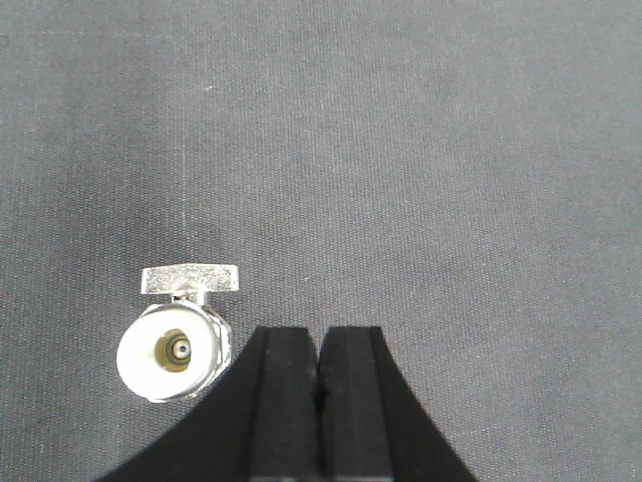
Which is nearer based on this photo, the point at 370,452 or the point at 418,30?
the point at 370,452

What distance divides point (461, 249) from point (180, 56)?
0.704 ft

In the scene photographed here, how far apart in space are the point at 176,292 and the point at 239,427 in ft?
0.596

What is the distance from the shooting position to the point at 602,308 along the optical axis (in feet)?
0.995

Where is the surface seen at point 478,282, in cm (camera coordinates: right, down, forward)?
(10.3, 3.9, 30.2)

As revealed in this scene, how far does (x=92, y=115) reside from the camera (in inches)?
12.00

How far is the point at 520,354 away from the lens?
11.49 inches

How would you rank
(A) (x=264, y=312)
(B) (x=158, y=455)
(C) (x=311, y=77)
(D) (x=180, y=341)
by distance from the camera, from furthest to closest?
(C) (x=311, y=77) → (A) (x=264, y=312) → (D) (x=180, y=341) → (B) (x=158, y=455)

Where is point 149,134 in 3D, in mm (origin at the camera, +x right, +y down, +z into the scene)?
(-98, -52, 304)

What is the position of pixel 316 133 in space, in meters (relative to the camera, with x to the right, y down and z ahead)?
(0.004, -0.054, 0.312)

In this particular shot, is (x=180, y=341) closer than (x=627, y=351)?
Yes

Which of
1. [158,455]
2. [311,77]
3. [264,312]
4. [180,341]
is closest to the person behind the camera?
[158,455]

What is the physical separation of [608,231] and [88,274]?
0.321m

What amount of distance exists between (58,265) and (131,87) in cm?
11.6

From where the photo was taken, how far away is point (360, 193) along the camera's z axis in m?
0.307

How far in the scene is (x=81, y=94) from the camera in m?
0.307

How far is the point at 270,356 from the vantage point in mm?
92

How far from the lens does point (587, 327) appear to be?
0.982 ft

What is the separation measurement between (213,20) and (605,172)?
0.275 metres

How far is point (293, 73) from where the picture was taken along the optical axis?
0.320m

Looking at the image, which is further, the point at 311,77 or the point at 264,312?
the point at 311,77

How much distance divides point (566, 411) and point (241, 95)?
0.269m

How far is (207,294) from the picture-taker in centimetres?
25.0
